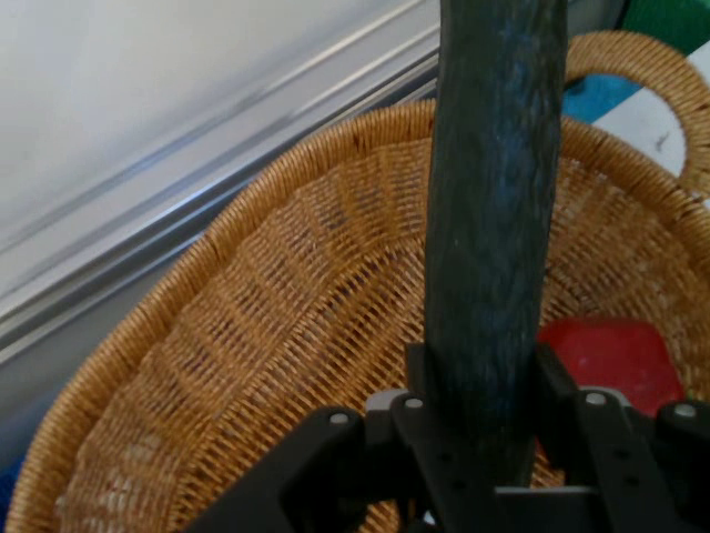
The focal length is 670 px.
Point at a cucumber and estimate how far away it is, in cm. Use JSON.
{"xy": [495, 221], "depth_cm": 14.9}
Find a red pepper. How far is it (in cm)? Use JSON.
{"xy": [609, 354], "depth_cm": 30.7}
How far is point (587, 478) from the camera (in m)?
0.115
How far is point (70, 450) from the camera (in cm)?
31.6
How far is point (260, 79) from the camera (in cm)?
52.9
